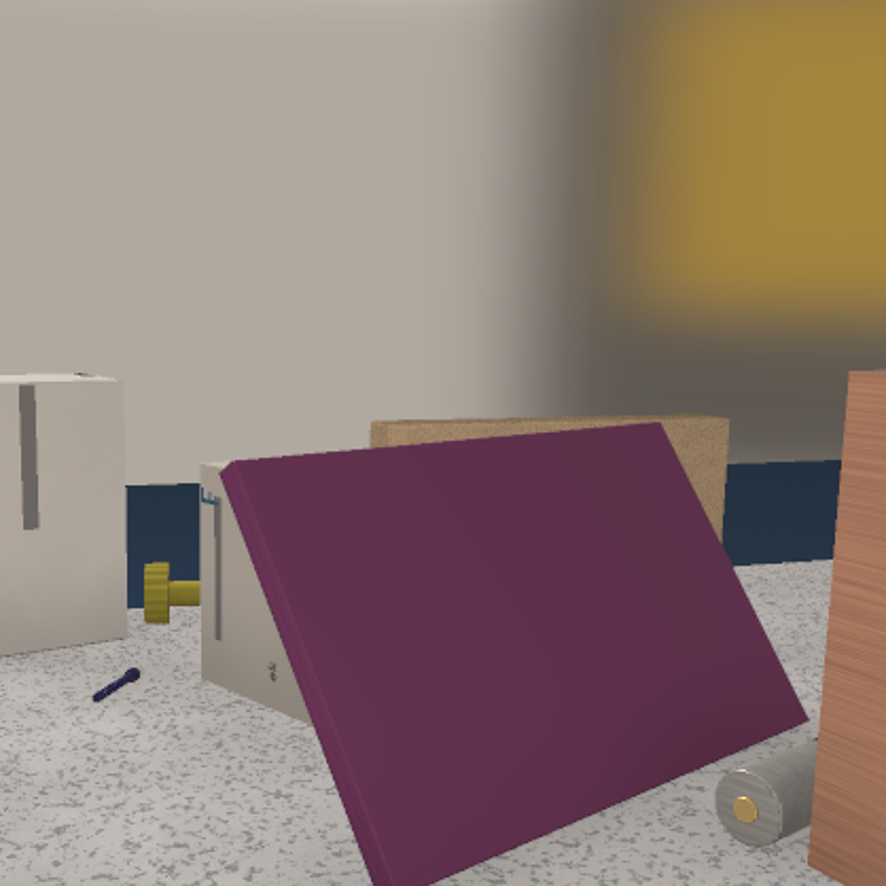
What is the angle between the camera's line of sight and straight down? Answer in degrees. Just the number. 83
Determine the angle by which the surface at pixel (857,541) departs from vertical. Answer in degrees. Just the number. 0
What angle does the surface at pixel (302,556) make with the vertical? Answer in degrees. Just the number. 34
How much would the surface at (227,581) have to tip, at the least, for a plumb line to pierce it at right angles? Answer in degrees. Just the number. 90
